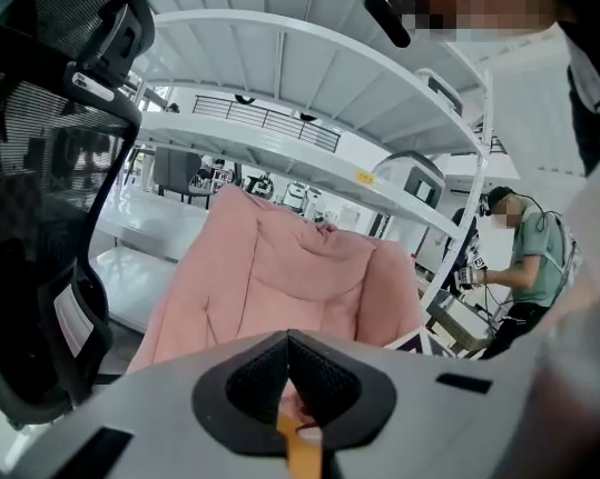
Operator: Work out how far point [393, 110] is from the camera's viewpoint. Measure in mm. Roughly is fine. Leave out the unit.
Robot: 618
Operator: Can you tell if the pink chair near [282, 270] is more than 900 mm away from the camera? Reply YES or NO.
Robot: NO
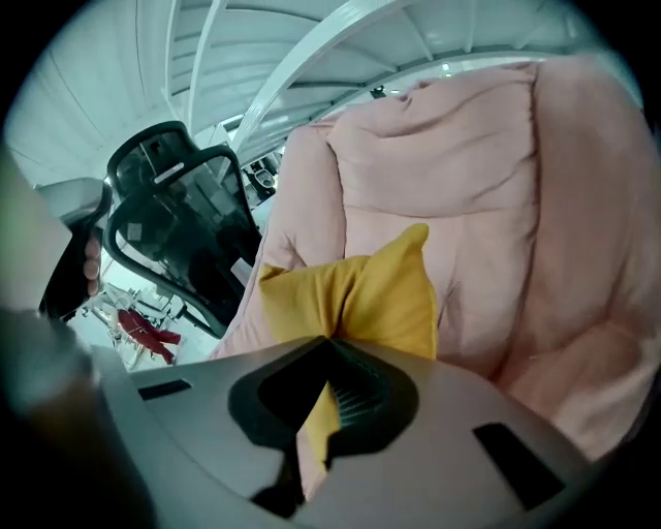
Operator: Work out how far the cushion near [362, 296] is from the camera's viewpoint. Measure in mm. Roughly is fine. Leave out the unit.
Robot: 110
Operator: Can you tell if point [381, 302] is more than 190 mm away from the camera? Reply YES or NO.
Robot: NO
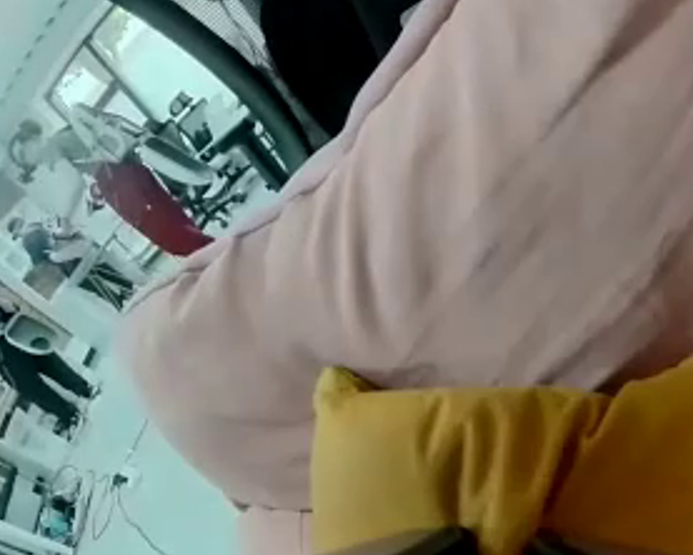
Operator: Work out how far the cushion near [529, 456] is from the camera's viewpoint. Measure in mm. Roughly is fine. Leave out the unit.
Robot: 84
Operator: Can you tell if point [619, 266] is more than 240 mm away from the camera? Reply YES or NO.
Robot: NO
